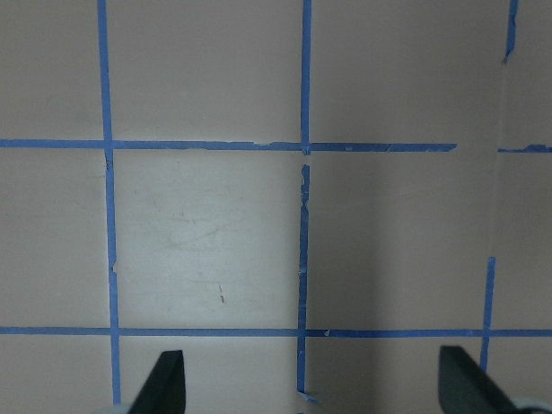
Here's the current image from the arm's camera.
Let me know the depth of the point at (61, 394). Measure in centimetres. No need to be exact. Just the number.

55

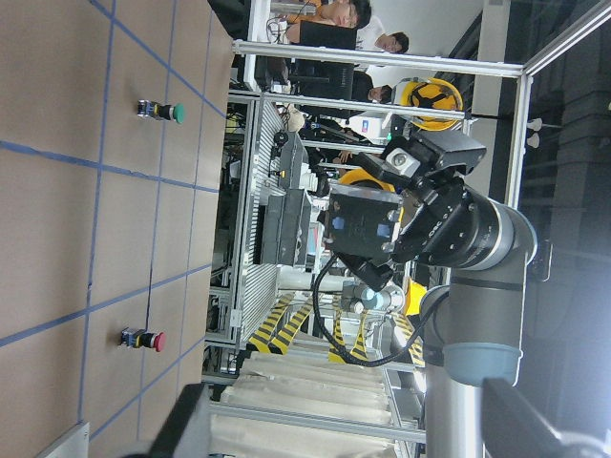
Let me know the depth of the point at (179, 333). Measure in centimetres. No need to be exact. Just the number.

121

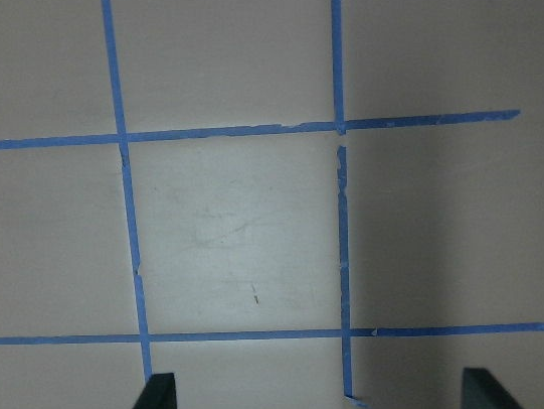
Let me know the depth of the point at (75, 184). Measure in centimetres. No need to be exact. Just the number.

53

